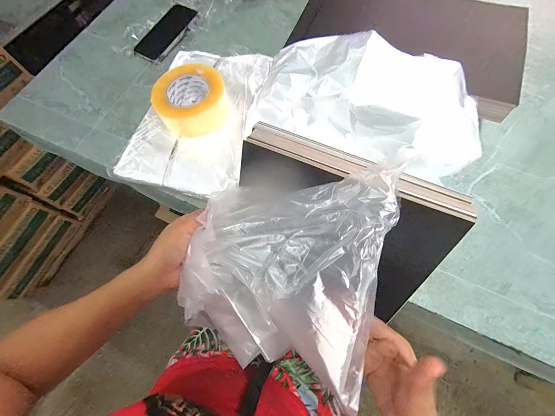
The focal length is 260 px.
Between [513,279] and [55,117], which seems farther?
[55,117]

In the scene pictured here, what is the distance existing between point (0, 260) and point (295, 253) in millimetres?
1450

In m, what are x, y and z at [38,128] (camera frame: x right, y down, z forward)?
(-0.561, -0.188, 0.620)

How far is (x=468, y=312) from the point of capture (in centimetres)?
37.7

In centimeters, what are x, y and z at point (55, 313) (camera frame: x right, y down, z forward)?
(-26.9, 12.7, 31.9)

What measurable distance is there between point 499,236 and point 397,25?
53.3 cm

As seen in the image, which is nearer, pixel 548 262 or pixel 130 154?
pixel 548 262

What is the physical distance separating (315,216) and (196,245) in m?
0.147

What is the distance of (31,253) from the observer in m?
1.204

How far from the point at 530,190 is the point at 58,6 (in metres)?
1.732

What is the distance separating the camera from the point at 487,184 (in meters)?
0.447

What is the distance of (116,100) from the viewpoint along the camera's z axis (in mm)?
590

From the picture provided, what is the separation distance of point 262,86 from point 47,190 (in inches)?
46.83

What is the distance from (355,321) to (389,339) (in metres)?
0.068

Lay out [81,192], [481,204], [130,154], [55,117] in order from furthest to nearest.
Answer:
[81,192] > [55,117] > [130,154] > [481,204]

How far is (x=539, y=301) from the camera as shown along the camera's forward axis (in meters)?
0.376

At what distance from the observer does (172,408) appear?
9.80 inches

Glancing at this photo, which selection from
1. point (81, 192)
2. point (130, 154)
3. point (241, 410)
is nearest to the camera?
point (241, 410)

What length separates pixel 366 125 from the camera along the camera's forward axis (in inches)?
16.39

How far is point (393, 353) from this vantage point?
26.8cm

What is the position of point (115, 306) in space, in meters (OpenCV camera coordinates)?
(-0.196, 0.119, 0.320)

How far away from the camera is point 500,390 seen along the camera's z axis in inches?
40.30

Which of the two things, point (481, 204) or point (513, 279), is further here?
point (481, 204)
